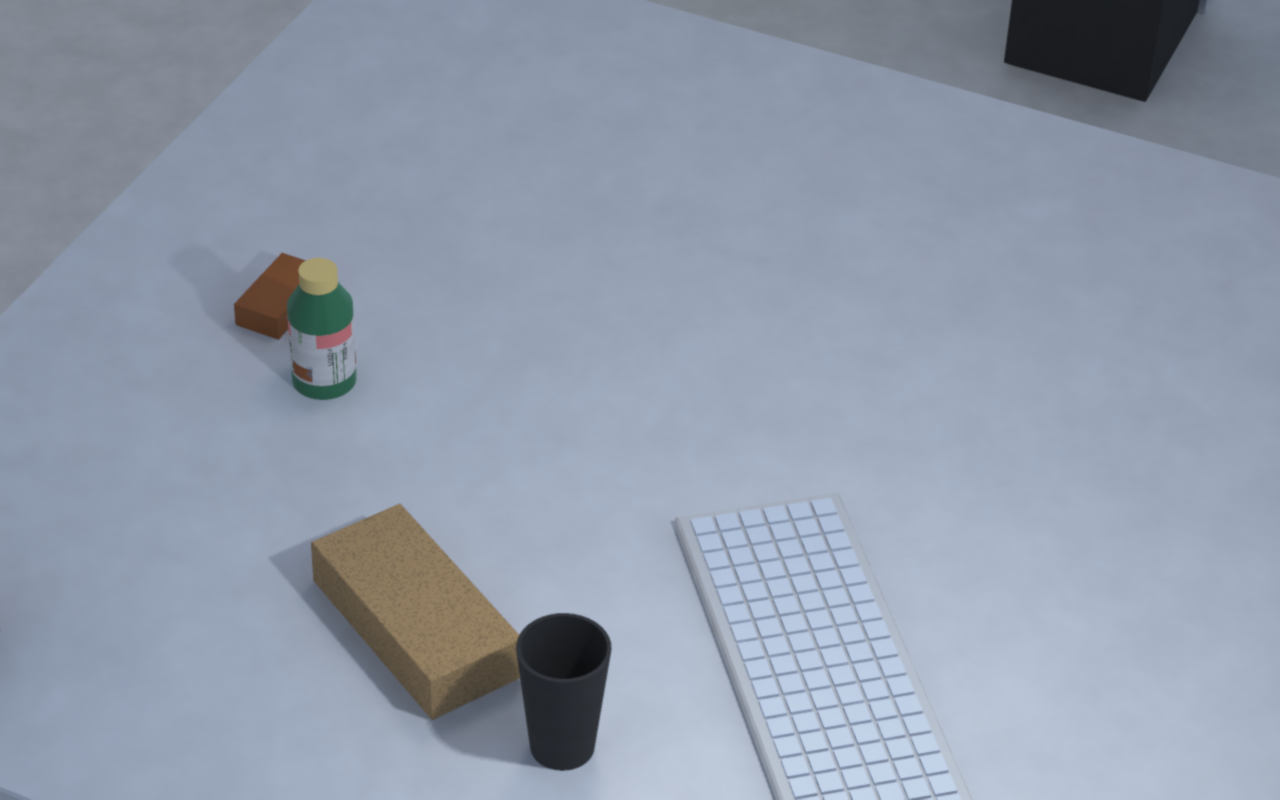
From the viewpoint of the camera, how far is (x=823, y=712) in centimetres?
206.5

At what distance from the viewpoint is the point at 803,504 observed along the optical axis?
7.302 ft

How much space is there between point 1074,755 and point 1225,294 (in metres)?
0.55

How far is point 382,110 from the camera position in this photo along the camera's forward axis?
262.2 cm

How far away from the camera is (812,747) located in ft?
6.69

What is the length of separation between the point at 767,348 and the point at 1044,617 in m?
0.36

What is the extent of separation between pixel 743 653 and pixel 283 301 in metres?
0.53

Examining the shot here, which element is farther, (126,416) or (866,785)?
(126,416)

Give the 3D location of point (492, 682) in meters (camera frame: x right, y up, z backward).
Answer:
(-0.105, -0.202, -2.088)

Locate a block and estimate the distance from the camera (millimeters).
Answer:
(269, 298), 2384 millimeters

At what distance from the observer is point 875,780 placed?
2019 mm

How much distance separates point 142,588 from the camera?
2.16m

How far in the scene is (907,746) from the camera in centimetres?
204.3

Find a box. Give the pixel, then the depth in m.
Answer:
[416,610], 2.096 m

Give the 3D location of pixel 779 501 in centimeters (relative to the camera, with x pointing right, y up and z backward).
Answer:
(10.7, -7.8, -223.2)

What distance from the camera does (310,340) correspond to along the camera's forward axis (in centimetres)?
228.6

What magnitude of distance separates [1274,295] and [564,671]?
0.77 m

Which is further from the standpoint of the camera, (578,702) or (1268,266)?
(1268,266)

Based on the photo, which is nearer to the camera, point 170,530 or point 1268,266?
point 170,530
